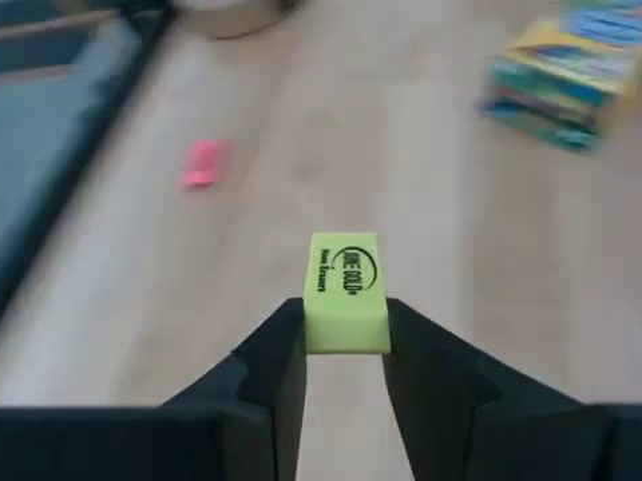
(1) Compare the depth of the yellow-green eraser @ (345,294) and the spot at (626,32). Which is farther? Answer in JSON.
Solution: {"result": "spot at (626,32)"}
(2) Please tell me the depth of the spot at (475,70) as seen from the camera. I need it in cm. Answer in JSON.
Solution: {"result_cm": 31.2}
(3) Please tell me the depth of the spot at (454,163) as seen from the camera. I need it in cm. Answer in JSON.
Solution: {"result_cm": 27.2}
(4) Estimate the distance that separates the spot at (475,70) and the yellow-green eraser @ (345,294). I need it in cm. Answer in JSON.
Solution: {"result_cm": 26.8}
(5) Kindly provide the distance between the spot at (349,24) and the spot at (626,32). I need it in cm. Answer in JSON.
Solution: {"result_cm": 21.0}
(6) distance camera the spot at (242,261)
I need it in cm. Answer in JSON.
Solution: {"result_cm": 27.1}
(7) Of the spot at (284,158) and the spot at (151,326), which has the smaller depth? Answer in JSON.
Solution: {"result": "spot at (151,326)"}
